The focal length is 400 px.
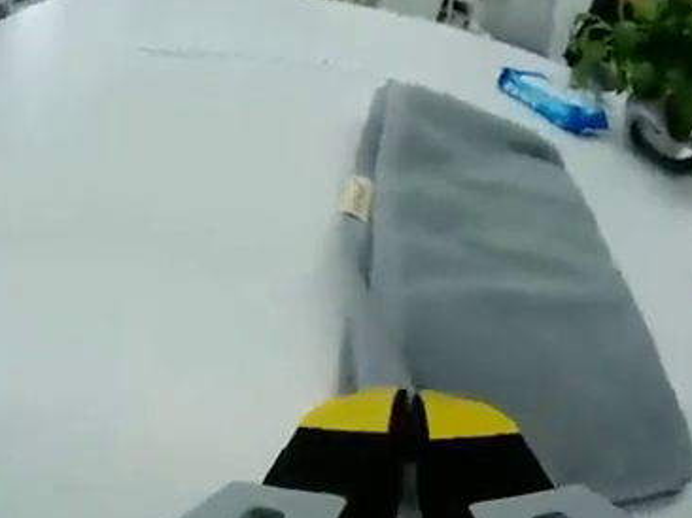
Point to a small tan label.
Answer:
(354, 199)

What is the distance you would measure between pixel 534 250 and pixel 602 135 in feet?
1.48

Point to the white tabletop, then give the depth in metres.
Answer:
(65, 258), 0.171 metres

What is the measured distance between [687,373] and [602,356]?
0.10 meters

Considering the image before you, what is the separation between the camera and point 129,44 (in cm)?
41.5

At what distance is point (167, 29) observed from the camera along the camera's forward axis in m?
0.48

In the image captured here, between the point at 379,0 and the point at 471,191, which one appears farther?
the point at 379,0

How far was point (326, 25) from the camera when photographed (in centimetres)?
61.7

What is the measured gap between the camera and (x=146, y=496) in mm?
108

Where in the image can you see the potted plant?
[679, 69]

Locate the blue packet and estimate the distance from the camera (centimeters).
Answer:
[547, 101], 47.1 centimeters

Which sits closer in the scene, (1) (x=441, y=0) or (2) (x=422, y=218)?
(2) (x=422, y=218)

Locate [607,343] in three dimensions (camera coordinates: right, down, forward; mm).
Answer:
(133, 47, 174)

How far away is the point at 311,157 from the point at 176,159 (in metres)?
0.10

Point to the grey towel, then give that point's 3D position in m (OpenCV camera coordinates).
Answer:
(507, 286), at (0.080, 0.015, 0.188)

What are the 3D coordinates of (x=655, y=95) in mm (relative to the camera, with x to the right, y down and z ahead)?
(439, -231, 415)

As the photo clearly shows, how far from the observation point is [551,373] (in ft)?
0.52

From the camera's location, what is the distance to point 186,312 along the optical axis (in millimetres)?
168

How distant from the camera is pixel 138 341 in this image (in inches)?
5.99

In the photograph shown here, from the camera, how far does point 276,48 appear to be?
46.9 centimetres

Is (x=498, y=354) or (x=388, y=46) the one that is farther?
(x=388, y=46)

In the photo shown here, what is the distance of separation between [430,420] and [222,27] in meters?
0.60
